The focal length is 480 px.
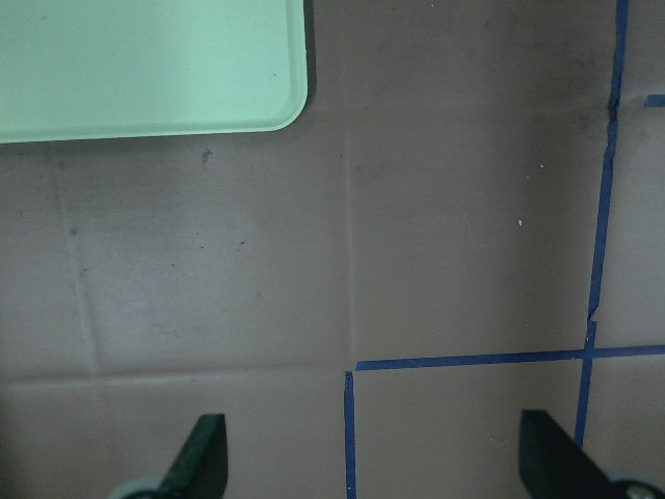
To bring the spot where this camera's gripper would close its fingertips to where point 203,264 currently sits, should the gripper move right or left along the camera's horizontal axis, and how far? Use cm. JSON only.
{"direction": "left", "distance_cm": 13.5}

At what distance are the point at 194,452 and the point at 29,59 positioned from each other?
15.60 inches

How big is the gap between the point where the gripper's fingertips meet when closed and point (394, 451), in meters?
0.374

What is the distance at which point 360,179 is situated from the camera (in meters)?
0.424

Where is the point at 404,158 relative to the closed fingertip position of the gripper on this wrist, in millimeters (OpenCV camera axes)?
(47, -137, 261)

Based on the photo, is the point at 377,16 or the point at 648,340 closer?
the point at 377,16

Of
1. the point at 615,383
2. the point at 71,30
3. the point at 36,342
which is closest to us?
the point at 71,30

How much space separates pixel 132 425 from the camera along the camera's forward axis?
480 mm

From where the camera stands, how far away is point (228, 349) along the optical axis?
18.20 inches

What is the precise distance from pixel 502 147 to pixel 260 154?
0.694 ft

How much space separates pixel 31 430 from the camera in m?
0.479

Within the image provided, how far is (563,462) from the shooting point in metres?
0.118

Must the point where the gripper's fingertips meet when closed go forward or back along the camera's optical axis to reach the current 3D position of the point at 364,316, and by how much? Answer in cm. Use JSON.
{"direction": "forward", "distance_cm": 29.8}

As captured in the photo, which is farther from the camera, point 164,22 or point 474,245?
point 474,245

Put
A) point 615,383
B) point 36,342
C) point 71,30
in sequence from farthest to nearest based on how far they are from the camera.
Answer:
point 615,383 → point 36,342 → point 71,30

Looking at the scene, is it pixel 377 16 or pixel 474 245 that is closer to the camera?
pixel 377 16

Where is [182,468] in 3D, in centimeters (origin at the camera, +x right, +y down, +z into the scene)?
(-3.7, 5.2, 11.3)

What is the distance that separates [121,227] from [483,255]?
33.0cm

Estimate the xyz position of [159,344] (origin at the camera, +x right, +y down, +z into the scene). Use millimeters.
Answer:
(-171, 94, 459)

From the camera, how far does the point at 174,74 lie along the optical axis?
39.4 centimetres

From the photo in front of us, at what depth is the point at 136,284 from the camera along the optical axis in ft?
1.450

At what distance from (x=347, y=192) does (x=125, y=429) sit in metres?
0.326

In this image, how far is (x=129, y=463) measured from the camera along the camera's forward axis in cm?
49.2

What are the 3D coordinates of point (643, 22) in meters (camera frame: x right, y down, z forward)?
(0.255, -0.187, 0.398)

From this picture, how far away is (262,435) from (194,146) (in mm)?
292

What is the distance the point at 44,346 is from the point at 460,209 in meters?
0.412

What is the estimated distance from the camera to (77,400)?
471mm
